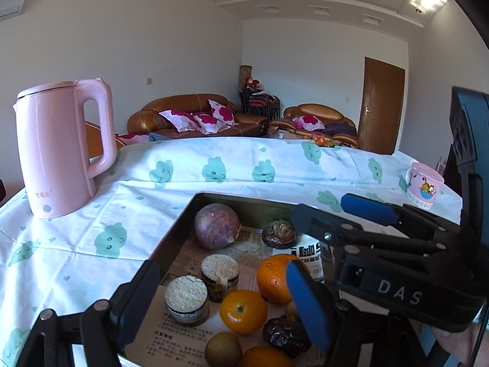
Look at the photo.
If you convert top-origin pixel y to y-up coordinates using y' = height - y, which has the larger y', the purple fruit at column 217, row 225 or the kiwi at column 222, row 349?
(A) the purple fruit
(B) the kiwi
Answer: (A)
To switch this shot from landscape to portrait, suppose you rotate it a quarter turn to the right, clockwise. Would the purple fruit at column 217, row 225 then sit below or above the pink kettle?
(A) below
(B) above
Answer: (A)
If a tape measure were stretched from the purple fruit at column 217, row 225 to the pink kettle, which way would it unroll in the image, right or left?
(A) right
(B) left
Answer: (B)
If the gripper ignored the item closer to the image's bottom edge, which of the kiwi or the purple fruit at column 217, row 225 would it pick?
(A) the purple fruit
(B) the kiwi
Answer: (A)
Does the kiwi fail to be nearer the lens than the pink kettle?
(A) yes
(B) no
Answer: (B)
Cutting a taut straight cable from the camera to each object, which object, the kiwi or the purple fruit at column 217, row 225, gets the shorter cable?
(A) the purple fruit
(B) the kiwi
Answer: (B)
